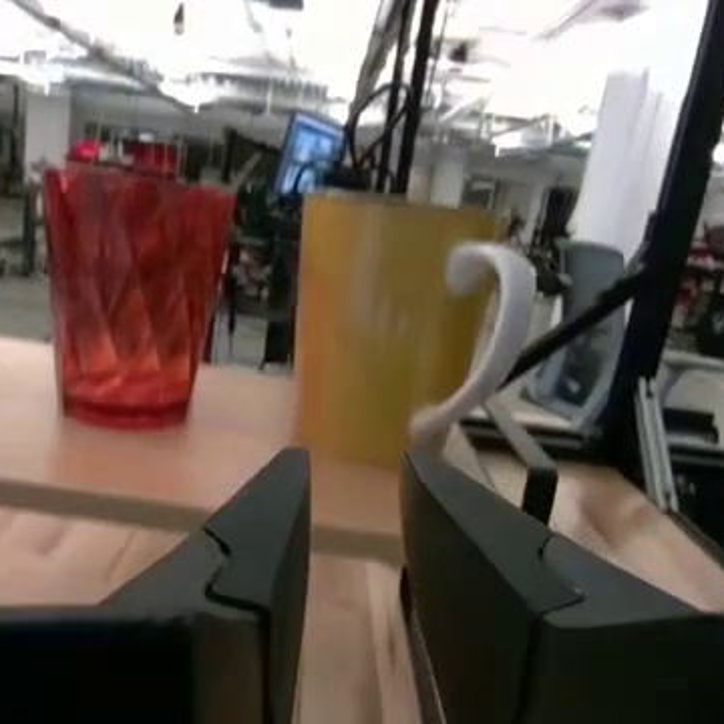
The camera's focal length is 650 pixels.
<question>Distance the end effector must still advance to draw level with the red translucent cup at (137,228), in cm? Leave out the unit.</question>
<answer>18.1</answer>
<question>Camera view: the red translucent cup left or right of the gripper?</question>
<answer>left</answer>
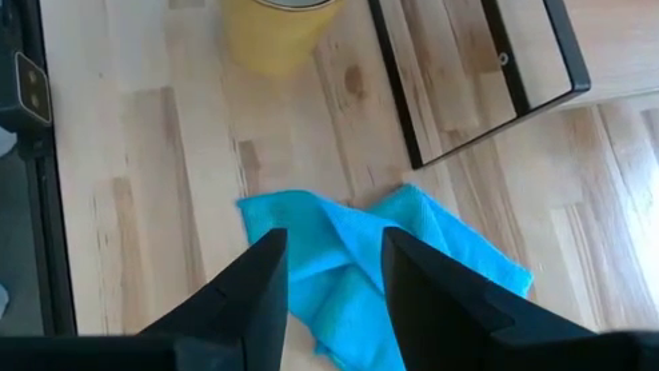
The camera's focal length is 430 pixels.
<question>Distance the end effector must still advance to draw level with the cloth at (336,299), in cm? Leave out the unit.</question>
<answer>18.3</answer>
